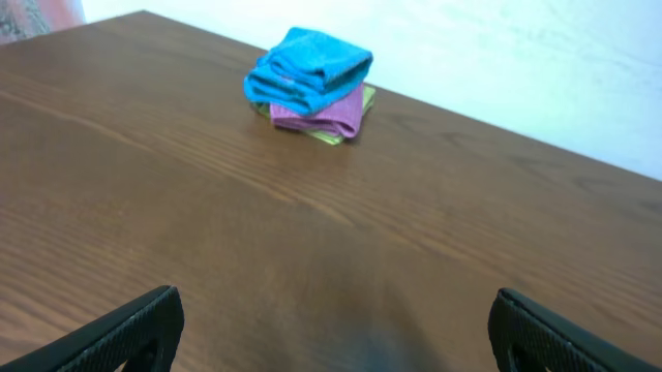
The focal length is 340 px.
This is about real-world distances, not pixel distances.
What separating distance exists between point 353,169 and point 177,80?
0.281 meters

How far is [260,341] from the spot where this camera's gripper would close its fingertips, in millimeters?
158

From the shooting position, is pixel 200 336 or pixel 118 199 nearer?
pixel 200 336

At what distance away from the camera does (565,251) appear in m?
0.368

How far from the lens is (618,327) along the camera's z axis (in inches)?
11.97

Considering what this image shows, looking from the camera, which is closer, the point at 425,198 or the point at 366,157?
the point at 425,198

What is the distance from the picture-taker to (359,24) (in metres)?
0.584

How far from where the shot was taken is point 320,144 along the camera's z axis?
1.383 ft

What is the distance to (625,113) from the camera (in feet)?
1.758

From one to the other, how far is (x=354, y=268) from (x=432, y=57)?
43.9 cm

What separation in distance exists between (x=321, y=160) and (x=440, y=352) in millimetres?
233

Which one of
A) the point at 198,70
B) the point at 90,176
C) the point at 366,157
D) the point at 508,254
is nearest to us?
the point at 90,176

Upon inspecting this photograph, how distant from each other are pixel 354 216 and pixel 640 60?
1.686 ft

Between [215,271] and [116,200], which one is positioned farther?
[116,200]

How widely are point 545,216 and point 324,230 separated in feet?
0.940

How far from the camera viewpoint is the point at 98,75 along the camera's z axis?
0.431 metres

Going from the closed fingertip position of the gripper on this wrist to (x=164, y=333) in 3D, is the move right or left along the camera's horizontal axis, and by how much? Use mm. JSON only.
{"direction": "left", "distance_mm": 43}

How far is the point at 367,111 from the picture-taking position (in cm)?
51.8

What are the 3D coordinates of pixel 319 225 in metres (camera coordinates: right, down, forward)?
(-0.014, 0.037, 0.318)

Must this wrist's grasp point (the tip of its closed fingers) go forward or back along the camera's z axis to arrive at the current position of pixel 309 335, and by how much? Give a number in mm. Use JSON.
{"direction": "forward", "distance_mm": 143}

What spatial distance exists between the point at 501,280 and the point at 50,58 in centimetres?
60.4

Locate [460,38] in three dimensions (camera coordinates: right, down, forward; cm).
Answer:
(21.0, -24.5, 55.1)

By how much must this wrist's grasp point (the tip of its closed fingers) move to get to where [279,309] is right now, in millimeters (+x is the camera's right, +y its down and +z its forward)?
(-39, 57, 152)

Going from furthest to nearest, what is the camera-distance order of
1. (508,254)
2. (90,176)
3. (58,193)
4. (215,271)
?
(508,254), (90,176), (58,193), (215,271)

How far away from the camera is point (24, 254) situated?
0.777 ft

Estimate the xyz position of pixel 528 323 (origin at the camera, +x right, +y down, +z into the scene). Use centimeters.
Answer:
(4.5, 3.2, 7.7)

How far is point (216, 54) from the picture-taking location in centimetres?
55.7
